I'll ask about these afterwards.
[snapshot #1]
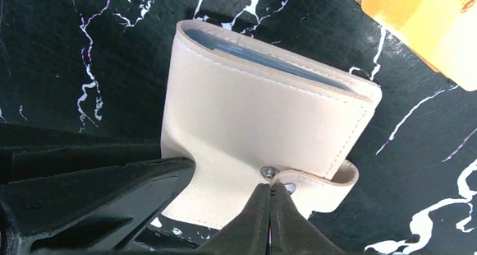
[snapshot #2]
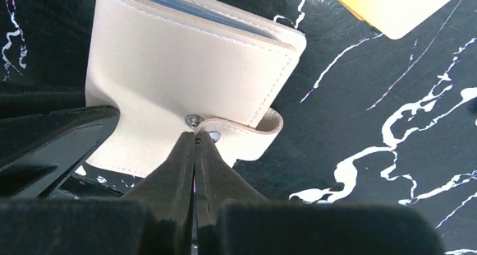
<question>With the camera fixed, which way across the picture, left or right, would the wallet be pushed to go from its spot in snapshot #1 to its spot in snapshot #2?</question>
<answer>left</answer>
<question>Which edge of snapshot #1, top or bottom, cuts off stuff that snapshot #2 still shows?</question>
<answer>bottom</answer>
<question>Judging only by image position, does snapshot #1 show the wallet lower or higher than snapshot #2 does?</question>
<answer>lower</answer>
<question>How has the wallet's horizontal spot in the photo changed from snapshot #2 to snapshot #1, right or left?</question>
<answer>right</answer>
